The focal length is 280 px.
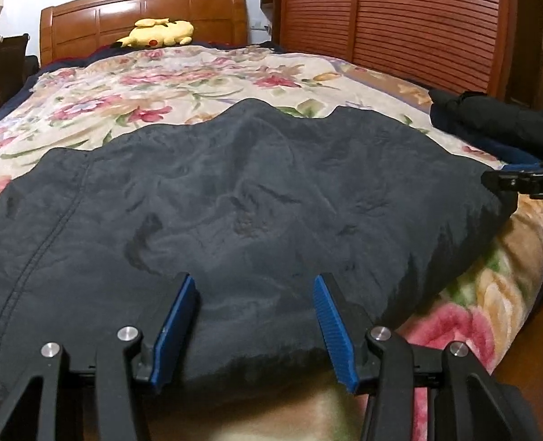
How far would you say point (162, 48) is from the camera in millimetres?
1321

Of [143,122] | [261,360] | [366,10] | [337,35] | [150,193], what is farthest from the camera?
[337,35]

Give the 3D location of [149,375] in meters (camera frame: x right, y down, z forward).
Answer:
(-0.032, 0.043, 0.061)

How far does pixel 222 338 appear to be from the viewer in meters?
0.099

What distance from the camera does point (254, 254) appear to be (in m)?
0.139

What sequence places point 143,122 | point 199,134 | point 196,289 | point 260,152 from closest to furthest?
point 196,289 < point 260,152 < point 199,134 < point 143,122

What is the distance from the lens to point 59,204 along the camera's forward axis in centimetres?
17.5

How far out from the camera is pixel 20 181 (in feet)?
0.631

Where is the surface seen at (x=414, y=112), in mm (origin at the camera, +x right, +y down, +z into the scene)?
(349, -256, 572)

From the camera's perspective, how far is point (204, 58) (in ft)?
3.968

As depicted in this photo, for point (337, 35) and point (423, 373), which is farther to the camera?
point (337, 35)

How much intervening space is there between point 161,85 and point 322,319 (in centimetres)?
82.1

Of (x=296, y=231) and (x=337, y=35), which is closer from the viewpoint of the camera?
(x=296, y=231)

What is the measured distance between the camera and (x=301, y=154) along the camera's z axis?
0.249 metres

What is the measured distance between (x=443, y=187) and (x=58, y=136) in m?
0.595

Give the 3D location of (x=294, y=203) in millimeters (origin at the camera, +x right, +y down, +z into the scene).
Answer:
(16, -11, 185)

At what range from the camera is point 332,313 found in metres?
0.093

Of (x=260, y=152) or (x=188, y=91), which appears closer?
(x=260, y=152)

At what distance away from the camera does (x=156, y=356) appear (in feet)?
0.223

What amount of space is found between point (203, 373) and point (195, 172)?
0.535ft

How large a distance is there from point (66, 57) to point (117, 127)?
5.059 feet

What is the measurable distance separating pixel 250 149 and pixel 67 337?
0.672 feet

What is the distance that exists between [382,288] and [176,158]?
0.667ft
